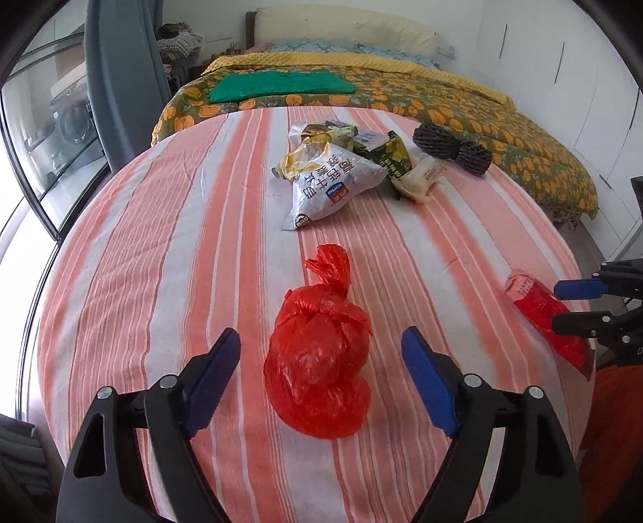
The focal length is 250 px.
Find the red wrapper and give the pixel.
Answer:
(547, 318)

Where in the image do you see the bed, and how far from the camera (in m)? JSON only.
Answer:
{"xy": [462, 108], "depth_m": 0.551}

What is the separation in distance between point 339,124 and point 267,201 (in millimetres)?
147

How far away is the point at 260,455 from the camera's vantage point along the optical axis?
0.319 ft

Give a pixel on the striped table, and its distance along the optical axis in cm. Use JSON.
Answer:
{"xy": [168, 257], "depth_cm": 17.0}

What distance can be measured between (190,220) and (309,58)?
1.06 m

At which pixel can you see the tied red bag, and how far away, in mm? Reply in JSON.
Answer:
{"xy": [318, 361], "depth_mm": 94}

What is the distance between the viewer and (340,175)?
170 mm

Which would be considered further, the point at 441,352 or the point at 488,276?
the point at 488,276

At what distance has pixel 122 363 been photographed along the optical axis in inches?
4.53

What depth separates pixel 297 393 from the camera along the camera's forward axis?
88 millimetres

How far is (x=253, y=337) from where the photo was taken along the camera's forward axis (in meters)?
0.14

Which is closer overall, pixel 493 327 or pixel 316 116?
pixel 493 327

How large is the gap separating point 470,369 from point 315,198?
163mm

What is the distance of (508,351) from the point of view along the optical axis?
0.442ft

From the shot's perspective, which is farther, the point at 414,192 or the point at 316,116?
the point at 316,116

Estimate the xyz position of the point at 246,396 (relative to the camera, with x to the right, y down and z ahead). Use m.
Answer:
(-0.040, 0.068, 0.117)

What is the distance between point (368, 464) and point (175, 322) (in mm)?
143

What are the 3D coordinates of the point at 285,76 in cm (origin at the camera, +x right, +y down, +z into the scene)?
(-9.8, -54.5, 53.5)

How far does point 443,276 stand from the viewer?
173 millimetres

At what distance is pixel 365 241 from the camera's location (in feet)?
0.62
